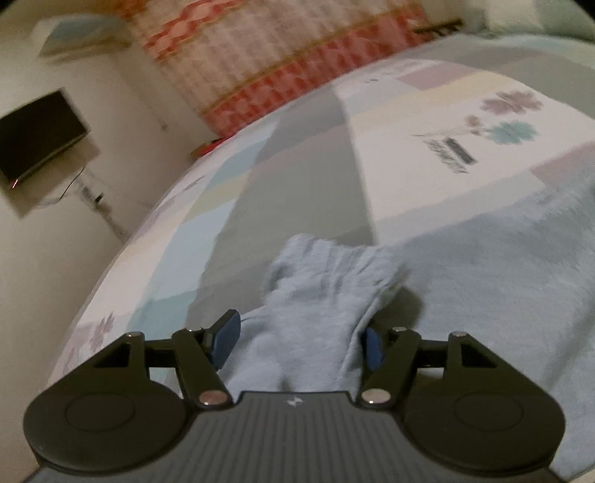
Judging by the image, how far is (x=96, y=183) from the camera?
1328 millimetres

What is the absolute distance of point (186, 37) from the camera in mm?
1625

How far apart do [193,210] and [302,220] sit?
15.83 inches

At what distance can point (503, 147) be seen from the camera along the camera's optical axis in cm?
22.3

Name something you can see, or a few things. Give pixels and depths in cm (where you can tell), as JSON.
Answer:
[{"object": "red patterned curtain", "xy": [279, 67], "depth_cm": 178.7}, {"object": "dark screen", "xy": [37, 138]}]

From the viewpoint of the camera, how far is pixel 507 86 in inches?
11.90

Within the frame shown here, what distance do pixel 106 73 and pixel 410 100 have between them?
2359mm

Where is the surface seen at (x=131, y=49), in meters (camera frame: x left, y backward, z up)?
(1.521, -1.724, 1.835)

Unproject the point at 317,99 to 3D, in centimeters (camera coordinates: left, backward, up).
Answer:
(-8.0, -89.7, 53.6)

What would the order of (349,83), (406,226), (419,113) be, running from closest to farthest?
1. (406,226)
2. (419,113)
3. (349,83)

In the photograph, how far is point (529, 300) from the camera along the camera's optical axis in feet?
0.39

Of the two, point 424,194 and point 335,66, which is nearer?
point 424,194

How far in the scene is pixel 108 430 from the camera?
0.133ft

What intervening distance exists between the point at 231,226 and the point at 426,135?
322mm

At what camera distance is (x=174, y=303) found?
0.35 metres

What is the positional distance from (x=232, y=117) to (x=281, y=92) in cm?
45.3

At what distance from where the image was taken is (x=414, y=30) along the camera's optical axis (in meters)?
1.33

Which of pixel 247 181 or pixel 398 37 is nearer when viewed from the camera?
pixel 247 181
